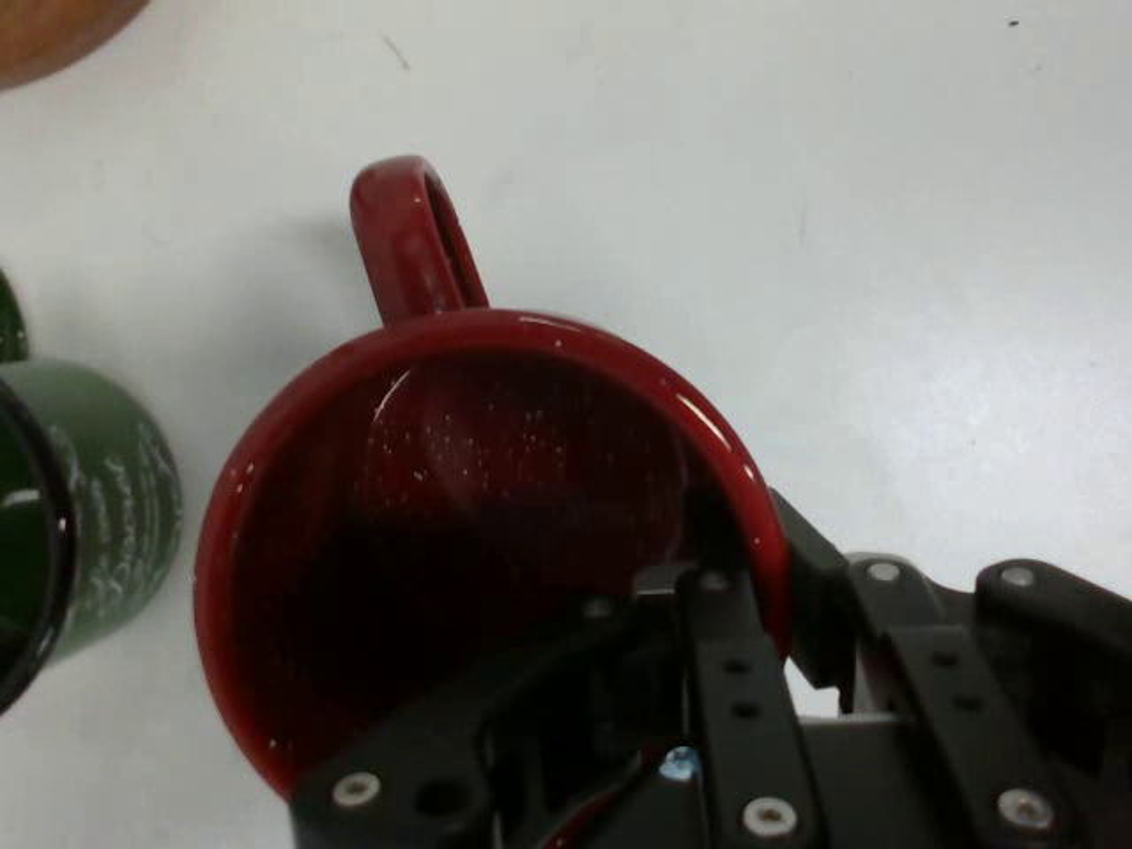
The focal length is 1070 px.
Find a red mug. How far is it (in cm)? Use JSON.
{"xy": [478, 467], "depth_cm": 22.9}
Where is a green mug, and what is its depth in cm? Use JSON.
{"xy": [89, 473], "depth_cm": 24.0}
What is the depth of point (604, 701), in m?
0.143
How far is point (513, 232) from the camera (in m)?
0.290
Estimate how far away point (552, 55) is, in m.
0.289
